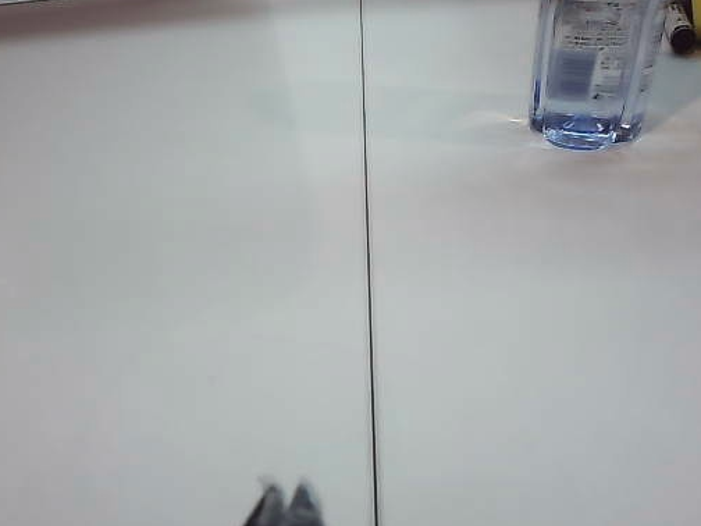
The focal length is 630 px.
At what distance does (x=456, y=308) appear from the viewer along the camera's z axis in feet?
0.89

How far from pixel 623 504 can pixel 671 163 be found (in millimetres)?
203

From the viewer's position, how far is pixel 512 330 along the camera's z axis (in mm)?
258

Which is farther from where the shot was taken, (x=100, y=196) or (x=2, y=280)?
(x=100, y=196)

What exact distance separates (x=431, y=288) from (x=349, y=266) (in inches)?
1.61

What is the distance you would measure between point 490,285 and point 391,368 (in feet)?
0.20

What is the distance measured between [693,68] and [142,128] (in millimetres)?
361

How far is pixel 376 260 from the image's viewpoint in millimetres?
297

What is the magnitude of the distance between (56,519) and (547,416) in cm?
17.2

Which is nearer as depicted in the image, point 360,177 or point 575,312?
point 575,312

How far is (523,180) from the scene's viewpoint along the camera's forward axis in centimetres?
33.6

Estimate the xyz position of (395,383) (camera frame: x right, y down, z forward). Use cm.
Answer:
(1.7, 4.6, 24.4)

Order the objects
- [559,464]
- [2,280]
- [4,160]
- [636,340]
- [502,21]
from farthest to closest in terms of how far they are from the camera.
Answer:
[502,21], [4,160], [2,280], [636,340], [559,464]

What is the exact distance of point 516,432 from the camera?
8.82 inches

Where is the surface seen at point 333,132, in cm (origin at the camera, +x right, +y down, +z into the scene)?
(-1.1, -8.1, 39.1)

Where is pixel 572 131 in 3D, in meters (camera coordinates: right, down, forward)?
(0.124, -0.073, 0.353)

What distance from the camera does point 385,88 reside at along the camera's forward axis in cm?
42.9

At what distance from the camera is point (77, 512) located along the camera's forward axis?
21.6cm

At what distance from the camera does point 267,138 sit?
394 millimetres

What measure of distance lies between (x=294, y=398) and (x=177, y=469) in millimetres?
48

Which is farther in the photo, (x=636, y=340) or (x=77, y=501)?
(x=636, y=340)

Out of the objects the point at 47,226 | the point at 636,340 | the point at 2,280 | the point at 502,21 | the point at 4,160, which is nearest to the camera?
the point at 636,340

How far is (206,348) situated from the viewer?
0.27m
